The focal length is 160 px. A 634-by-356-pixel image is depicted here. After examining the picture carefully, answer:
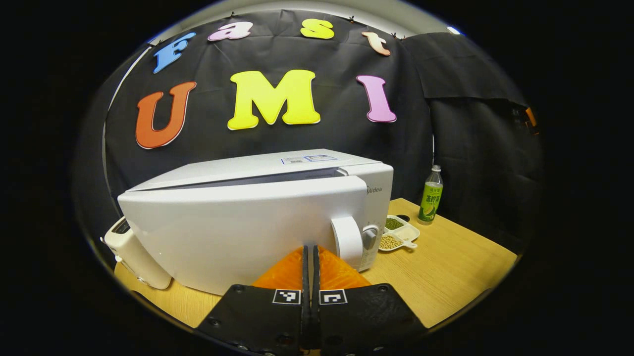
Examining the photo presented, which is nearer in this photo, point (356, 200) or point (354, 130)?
point (356, 200)

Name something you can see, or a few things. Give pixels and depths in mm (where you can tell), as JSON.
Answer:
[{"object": "round white handle", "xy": [346, 240], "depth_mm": 122}, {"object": "green-labelled bottle", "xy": [430, 195], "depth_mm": 379}, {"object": "white appliance", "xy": [133, 252]}, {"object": "white microwave", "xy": [257, 173]}, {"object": "wooden table", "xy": [446, 262]}]

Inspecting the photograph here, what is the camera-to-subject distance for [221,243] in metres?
0.116

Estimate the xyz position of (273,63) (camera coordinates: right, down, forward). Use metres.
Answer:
(-0.180, -0.557, 0.470)

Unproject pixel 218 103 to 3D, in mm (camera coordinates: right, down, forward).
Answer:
(-358, -319, 432)

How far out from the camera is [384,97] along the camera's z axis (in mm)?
615

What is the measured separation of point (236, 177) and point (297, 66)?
660 millimetres

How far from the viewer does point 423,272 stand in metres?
0.225

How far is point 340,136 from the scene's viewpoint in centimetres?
60.6

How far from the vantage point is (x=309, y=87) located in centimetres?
54.6

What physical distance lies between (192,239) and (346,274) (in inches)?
5.53

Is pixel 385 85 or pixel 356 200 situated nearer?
pixel 356 200

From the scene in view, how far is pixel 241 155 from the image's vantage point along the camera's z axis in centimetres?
51.0

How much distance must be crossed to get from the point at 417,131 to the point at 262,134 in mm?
801

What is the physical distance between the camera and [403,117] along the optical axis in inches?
26.70

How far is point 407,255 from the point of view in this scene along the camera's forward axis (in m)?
0.294

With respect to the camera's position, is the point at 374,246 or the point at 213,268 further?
the point at 374,246

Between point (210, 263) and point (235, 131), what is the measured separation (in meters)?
0.502
